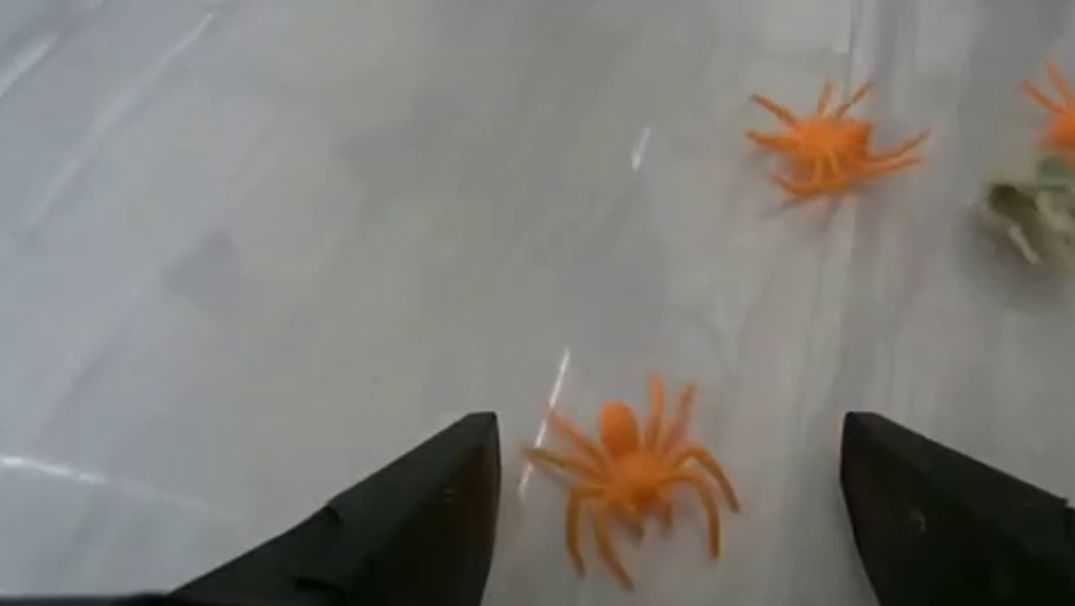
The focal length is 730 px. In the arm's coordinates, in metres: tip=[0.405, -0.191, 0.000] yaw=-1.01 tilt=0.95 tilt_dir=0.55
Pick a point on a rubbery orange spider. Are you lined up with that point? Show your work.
Rubbery orange spider: at (628, 466)
Going straight down, the gripper lands at: (674, 449)
Offset right in the picture ≈ -0.007 m
Offset up in the picture ≈ -0.002 m
Picture right, in the arm's axes = (cos(yaw), sin(yaw)) = (cos(-1.01), sin(-1.01)) = (0.532, -0.847)
Picture up, in the arm's axes = (-sin(yaw), cos(yaw)) = (0.847, 0.532)
Move = offset right × picture right + offset up × picture up = -0.007 × (0.532, -0.847) + (-0.002) × (0.847, 0.532) = (-0.005, 0.005) m
Target = tip + move = (0.405, -0.191) + (-0.005, 0.005) = (0.400, -0.186) m
Length of the move = √((-0.005)² + 0.005²) = 0.007 m
Lined up (within 0.02 m)? 0.007 < 0.02, so yes
